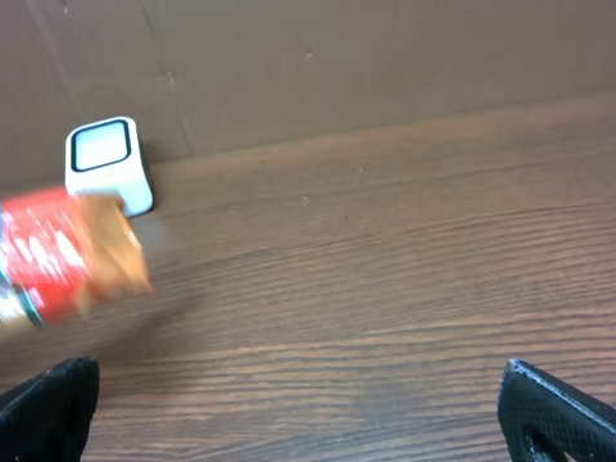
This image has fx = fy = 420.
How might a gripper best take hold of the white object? Grasp it gently by two opposite sides.
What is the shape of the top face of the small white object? A square with rounded corners.
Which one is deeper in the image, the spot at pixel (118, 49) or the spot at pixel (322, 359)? The spot at pixel (118, 49).
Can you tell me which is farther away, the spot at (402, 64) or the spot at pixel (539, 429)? The spot at (402, 64).
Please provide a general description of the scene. A brown surface with a wood-grain pattern fills most of the view, with a plain brown vertical panel behind it. A small white block-like object stands near the panel on the left, and a blurred, brightly coloured item enters from the left edge. Dark gripper tips are visible in the two lower corners.
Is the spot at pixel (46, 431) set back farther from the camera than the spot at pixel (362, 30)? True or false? False.
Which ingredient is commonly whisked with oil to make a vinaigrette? Vinegar.
